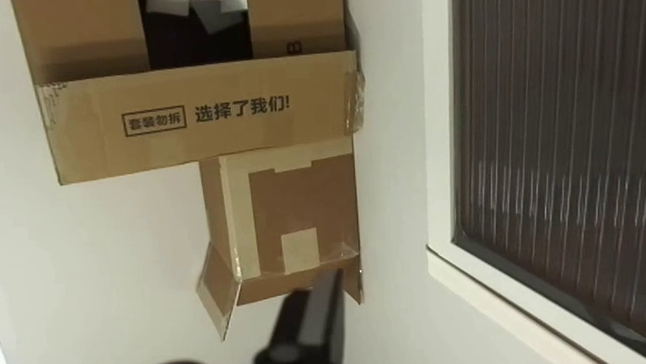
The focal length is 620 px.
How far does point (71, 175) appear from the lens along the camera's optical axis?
1.126 metres

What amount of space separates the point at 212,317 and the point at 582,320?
48.49 inches

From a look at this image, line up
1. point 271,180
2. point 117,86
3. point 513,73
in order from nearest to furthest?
point 513,73 < point 117,86 < point 271,180

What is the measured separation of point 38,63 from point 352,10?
0.586 metres

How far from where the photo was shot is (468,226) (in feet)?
1.312

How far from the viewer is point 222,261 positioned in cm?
144.4

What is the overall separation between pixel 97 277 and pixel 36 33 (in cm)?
61.8

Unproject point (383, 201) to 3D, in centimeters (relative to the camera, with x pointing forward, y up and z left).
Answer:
(137.8, -4.3, -13.6)

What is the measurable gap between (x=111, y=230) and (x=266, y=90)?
1.648 feet

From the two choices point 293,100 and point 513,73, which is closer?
point 513,73

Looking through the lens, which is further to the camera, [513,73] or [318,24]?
[318,24]

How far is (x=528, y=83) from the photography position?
1.064ft

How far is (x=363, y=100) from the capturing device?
1.349 meters

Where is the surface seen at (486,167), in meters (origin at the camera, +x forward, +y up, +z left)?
(0.372, 0.009, -0.100)

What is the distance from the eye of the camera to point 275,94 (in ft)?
4.117

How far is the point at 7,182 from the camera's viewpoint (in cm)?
133.1

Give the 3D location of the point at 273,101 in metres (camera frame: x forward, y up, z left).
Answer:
(1.259, 0.158, 0.095)

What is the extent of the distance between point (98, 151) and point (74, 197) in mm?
307

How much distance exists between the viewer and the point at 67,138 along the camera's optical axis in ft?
3.606

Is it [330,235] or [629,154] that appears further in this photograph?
[330,235]

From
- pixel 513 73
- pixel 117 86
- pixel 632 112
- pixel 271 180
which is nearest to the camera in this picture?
pixel 632 112

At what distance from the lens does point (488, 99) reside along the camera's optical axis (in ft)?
1.173

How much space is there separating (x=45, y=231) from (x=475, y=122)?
123.2cm
